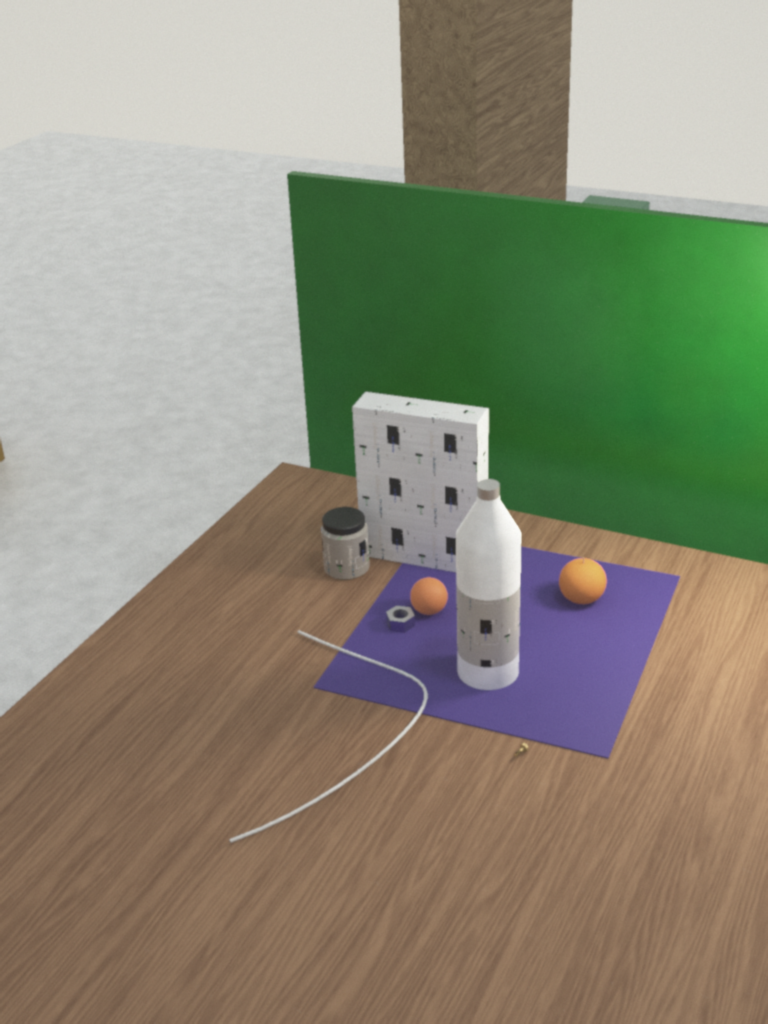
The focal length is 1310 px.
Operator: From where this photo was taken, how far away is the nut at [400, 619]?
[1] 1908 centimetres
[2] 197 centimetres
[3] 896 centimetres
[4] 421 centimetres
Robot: [2] 197 centimetres
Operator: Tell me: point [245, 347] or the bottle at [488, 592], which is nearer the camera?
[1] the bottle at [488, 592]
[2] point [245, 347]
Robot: [1] the bottle at [488, 592]
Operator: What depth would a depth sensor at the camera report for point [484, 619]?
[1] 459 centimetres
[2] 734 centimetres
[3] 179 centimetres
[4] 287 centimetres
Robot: [3] 179 centimetres
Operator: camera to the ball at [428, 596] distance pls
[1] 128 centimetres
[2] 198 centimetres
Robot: [2] 198 centimetres
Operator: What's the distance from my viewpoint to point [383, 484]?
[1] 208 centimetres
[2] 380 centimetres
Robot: [1] 208 centimetres
